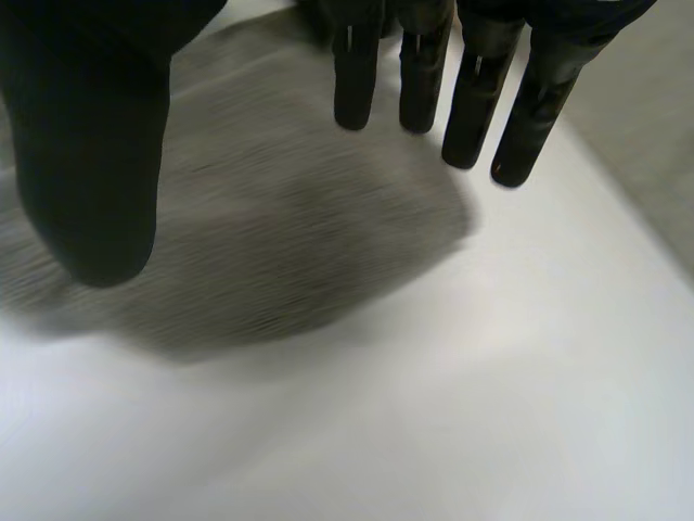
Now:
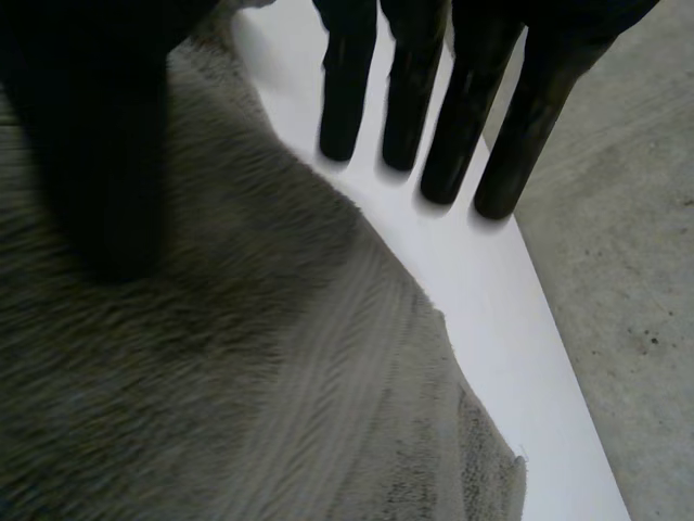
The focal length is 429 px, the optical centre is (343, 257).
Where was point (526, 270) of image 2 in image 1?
[644, 247]
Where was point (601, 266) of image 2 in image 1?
out of view
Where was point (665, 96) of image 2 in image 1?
out of view
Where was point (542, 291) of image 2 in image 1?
[663, 257]
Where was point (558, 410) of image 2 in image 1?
out of view
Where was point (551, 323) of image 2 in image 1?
[678, 281]
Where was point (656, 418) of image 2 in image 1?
out of view
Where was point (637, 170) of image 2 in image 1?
out of view
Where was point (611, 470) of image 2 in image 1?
out of view
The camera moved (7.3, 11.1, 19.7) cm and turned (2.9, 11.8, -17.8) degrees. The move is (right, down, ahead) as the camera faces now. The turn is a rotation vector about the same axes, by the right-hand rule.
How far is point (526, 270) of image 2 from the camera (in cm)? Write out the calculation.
In image 1: (644, 247)
Lens distortion: small
Without the rotation = (644, 247) rotated by (-2.9, -11.8, 17.8) degrees = (517, 339)
Shift in y = 339 − 270 = 69 px
Pixels from centre = 339 − 257 = 82 px
Depth = (focal length × move down − pixels from centre × move ahead) / shift = (429 × 11.1 − 82 × 19.7) / 69 = (4761.9 − 1615.4) / 69 = 3146.5 / 69 = 45.6 cm
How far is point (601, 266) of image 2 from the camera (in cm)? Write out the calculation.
In image 1: out of view, so can't triangulate
Depth ≈ 44.2 cm
